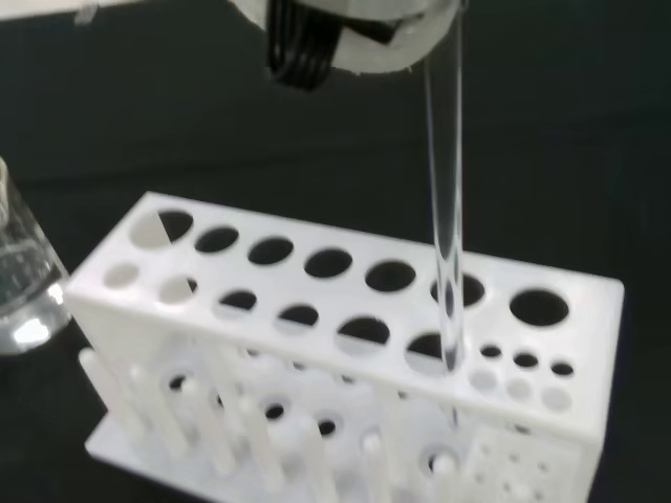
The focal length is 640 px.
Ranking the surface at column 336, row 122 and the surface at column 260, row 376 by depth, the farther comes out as the surface at column 336, row 122.
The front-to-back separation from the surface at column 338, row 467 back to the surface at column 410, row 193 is 14.1 centimeters.
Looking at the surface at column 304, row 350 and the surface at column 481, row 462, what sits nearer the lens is the surface at column 304, row 350.
